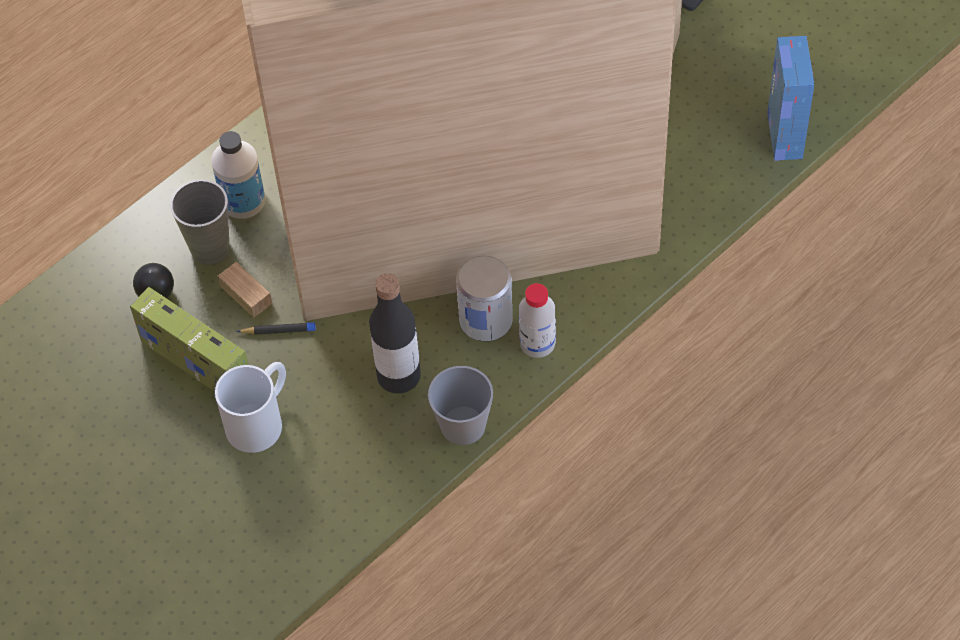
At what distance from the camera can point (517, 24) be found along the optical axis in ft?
8.453

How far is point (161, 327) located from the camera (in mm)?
2917

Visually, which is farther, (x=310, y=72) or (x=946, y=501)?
(x=946, y=501)

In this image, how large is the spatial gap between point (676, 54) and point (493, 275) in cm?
54.3

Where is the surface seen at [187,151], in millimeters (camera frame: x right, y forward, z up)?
(-570, 4250, 329)

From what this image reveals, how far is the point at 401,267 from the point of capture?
2961 mm

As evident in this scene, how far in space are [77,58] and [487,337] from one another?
1711mm

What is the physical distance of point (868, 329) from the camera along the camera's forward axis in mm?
3986

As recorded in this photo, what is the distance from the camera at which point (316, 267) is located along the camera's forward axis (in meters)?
2.919

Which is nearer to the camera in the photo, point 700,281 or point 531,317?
point 531,317

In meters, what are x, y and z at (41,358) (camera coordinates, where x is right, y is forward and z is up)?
(-0.605, 3.006, -0.053)

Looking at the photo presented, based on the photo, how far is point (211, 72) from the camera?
4.351 metres

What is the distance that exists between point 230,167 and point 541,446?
3.487ft

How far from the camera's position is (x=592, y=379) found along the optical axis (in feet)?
12.959

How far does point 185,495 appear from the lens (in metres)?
2.887

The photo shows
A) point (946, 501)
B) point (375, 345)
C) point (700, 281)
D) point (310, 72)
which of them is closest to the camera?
point (310, 72)

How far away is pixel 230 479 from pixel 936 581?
4.596 ft
